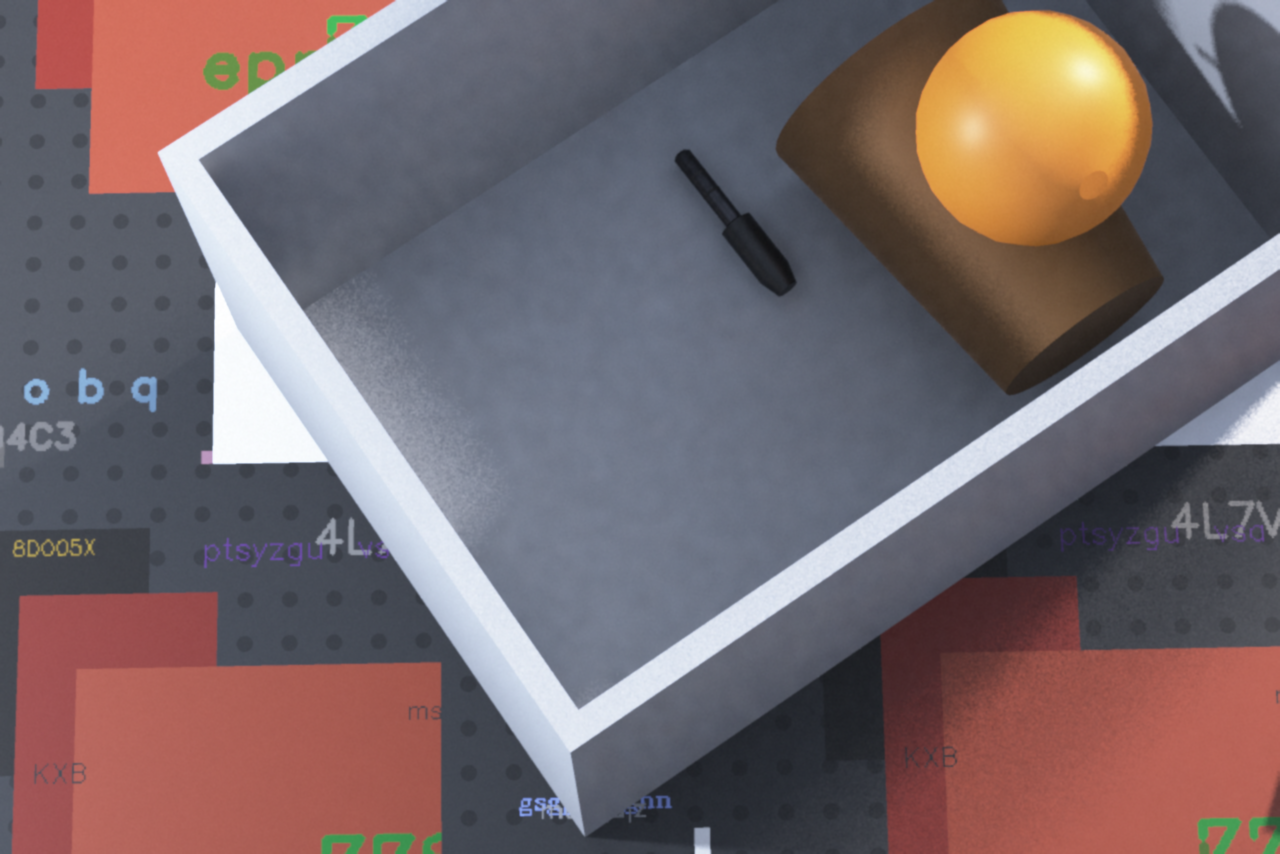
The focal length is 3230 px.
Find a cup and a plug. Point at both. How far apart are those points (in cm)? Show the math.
Cup: at (936, 254), depth ≈ 98.0 cm
Plug: at (740, 230), depth ≈ 103.8 cm
Difference in the image plane ≈ 5.9 cm
Depth difference = 103.8 − 98.0 = 5.8 cm
Total distance = √(difference in the image plane² + depth difference²) = √(5.9² + 5.8²) = 8.3 cm
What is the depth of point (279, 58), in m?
1.069
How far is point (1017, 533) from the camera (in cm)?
101.2
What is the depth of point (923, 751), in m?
1.009
